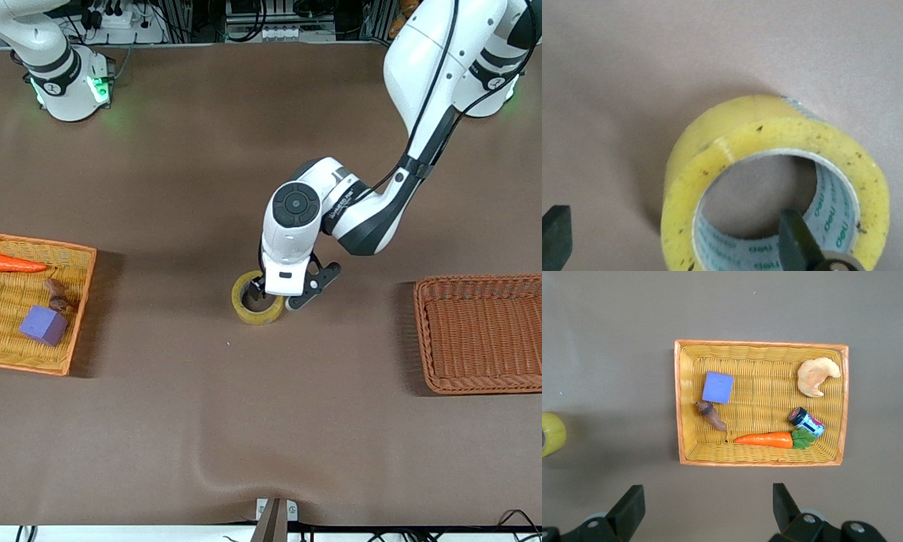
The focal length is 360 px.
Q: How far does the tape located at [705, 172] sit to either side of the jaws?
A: 13 millimetres right to line up with the tape located at [705, 172].
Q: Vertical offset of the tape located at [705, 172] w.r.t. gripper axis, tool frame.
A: Around 31 millimetres up, I think.
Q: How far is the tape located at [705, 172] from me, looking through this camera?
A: About 148 millimetres from the camera.
